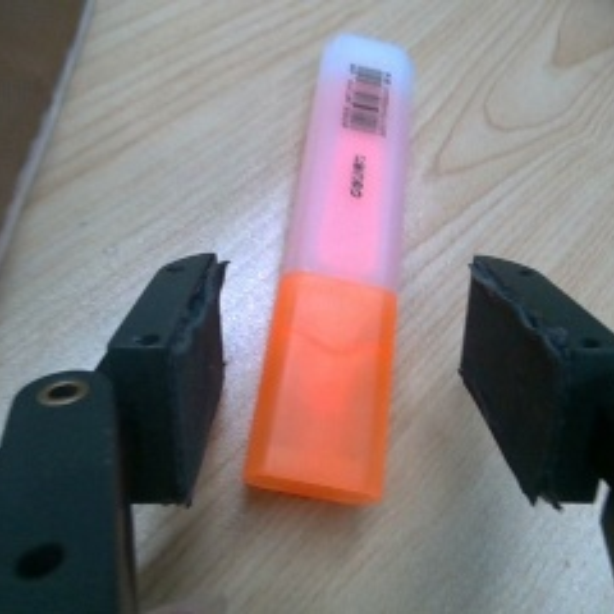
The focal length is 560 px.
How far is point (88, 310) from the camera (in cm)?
11.6
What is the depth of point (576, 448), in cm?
7.6
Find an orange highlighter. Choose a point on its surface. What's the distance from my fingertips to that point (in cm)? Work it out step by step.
Where the fingertips would meet: pixel (334, 283), depth ≈ 10.8 cm
Orange highlighter: pixel (344, 269), depth ≈ 11.2 cm
Forward = object depth - fingertip depth = 11.2 - 10.8 = 0.4 cm
Right of the fingertips ≈ 0.2 cm
Down from the fingertips ≈ -0.3 cm
Distance = √(forward² + right² + down²) = √(0.4² + 0.2² + (-0.3)²) = 0.5 cm
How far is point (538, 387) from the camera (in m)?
0.078
